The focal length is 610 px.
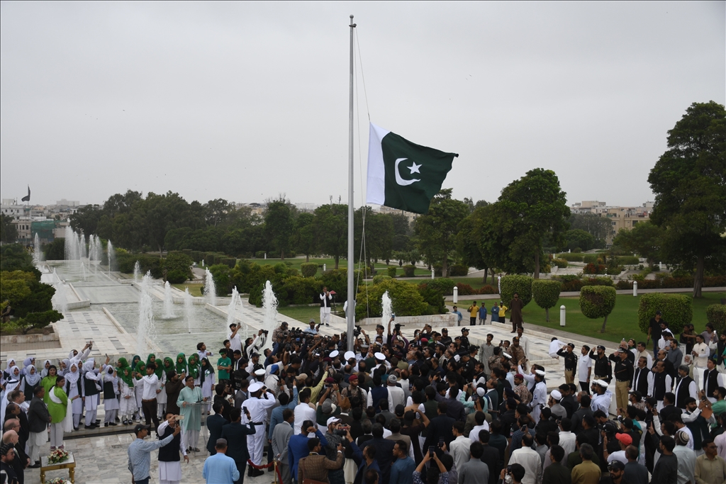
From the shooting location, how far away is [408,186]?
11.3 m

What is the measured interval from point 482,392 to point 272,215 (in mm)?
61943

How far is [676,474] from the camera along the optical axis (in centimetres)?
610

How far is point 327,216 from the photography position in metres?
52.1

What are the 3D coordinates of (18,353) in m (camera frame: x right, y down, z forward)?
(-9.66, 3.14, 17.11)

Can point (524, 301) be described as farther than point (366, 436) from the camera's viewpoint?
Yes

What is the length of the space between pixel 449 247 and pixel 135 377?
3708 cm

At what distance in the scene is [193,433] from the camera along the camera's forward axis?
9.36 m

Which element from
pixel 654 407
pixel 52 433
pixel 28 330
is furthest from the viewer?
pixel 28 330

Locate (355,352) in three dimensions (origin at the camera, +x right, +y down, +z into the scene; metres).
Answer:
(-0.14, 2.14, 11.83)

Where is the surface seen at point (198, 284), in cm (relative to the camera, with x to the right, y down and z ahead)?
(-1144, 297, 4259)

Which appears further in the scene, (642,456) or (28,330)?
(28,330)

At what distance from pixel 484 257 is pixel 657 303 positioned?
2027 centimetres

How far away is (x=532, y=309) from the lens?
2758 cm

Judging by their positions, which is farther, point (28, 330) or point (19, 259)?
point (19, 259)

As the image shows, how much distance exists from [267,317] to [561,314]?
11.4m

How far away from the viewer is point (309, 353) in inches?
412

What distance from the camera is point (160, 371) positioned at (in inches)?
402

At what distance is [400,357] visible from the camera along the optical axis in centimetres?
1057

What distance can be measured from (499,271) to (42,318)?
28.1 metres

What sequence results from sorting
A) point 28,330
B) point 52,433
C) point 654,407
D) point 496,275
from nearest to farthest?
1. point 654,407
2. point 52,433
3. point 28,330
4. point 496,275

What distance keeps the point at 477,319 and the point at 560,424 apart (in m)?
17.0

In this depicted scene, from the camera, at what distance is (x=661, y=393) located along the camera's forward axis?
9812 mm
